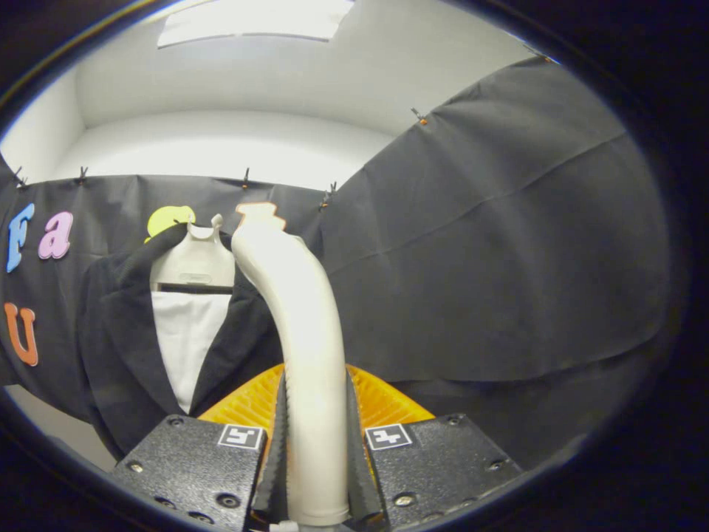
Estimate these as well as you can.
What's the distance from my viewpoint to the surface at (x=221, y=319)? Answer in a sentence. I'd say 11.0 inches.
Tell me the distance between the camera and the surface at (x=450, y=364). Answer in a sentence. It's 16.3 inches away.
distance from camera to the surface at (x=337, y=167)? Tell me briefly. Around 45.9 inches.
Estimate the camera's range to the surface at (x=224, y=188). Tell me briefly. Around 32.0 inches.
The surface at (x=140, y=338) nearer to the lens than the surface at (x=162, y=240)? yes
